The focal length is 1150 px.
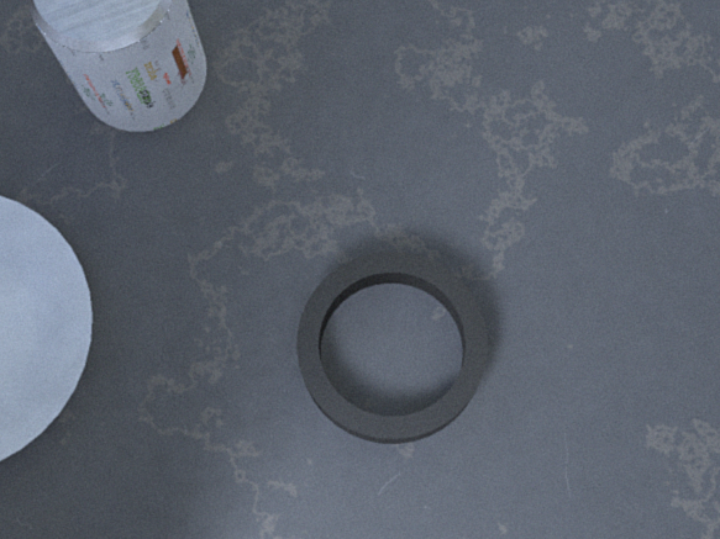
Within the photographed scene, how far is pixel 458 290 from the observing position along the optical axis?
0.599 m

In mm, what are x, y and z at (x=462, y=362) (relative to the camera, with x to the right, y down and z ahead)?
(54, 49, 604)

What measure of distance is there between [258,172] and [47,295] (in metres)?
0.134

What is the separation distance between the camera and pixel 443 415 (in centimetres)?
58.2

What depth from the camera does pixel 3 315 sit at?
620 millimetres

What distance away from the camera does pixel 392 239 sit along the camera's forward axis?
24.88 inches

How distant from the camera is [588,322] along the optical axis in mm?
618

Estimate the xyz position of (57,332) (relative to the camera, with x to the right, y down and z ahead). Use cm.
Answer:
(-16.2, 3.4, 61.0)

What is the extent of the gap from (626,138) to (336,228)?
0.559 ft

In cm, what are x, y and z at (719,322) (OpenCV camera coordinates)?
(19.2, 2.8, 61.7)

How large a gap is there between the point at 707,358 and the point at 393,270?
0.569 feet

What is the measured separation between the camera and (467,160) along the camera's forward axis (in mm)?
643

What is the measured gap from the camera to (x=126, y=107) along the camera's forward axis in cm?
61.3

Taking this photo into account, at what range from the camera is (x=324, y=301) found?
599 millimetres

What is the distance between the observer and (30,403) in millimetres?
599

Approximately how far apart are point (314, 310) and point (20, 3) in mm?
262
